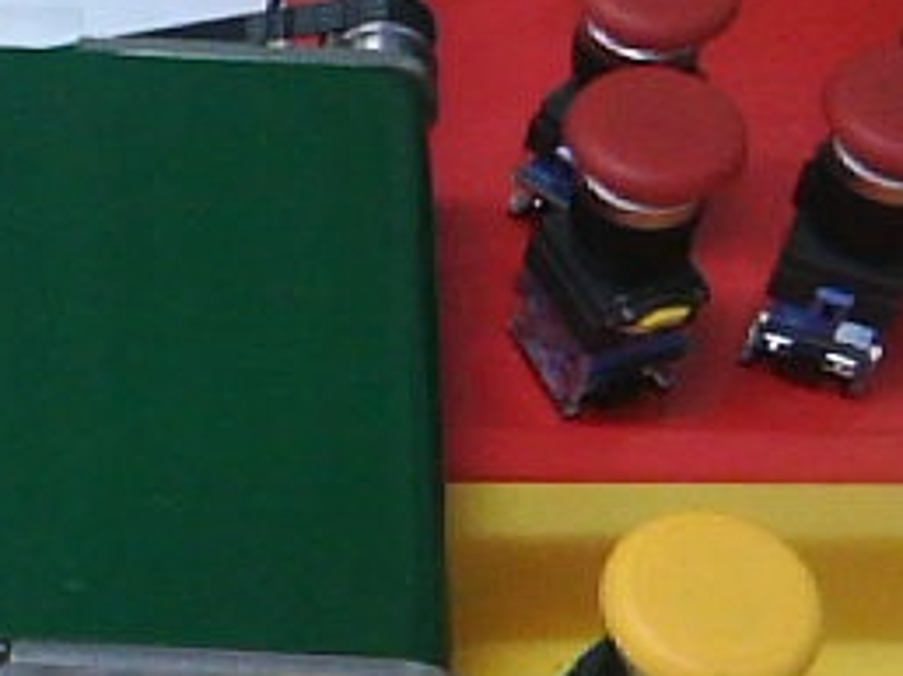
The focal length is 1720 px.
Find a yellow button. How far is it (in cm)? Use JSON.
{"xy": [708, 597], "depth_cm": 29.4}
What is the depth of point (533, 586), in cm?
36.8
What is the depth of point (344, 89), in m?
0.372
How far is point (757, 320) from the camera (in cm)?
40.9
